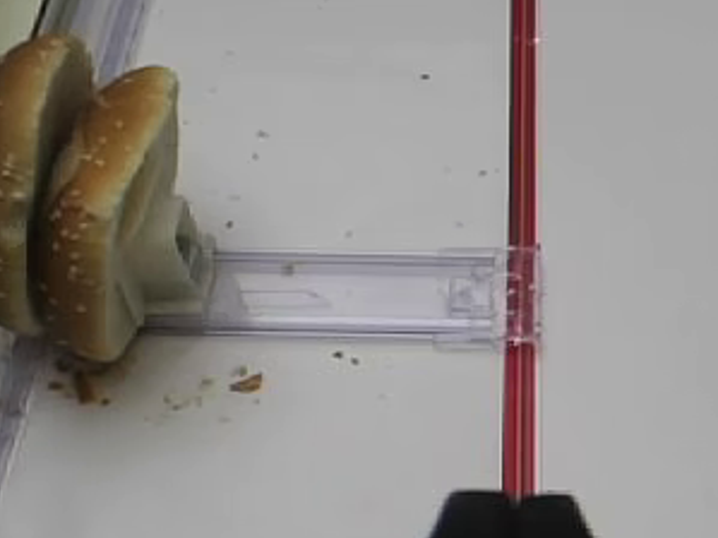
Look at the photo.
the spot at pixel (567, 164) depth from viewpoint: 424 millimeters
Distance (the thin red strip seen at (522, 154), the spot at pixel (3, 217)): 185 millimeters
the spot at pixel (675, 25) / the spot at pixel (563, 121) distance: 71 millimeters
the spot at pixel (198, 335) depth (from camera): 394 millimeters
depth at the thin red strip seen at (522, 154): 429 millimeters
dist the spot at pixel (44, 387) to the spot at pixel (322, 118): 139 millimeters
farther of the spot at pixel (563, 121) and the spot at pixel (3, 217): The spot at pixel (563, 121)
